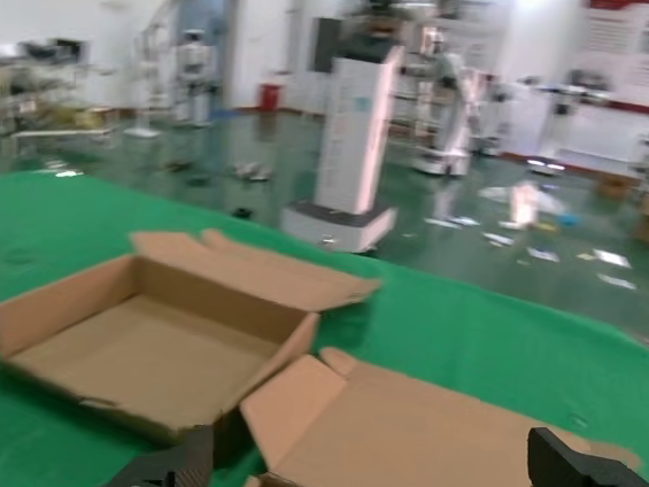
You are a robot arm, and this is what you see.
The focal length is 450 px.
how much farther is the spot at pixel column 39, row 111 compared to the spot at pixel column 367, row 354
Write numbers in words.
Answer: Twelve feet.
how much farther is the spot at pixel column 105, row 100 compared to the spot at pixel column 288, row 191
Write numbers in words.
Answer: Three feet.
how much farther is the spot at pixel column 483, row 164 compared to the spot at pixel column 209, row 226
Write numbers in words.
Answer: Eighteen feet.
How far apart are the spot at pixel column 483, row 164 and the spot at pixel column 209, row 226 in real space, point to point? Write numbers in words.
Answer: Twenty feet.
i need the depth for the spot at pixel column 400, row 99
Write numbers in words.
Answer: Nineteen feet.
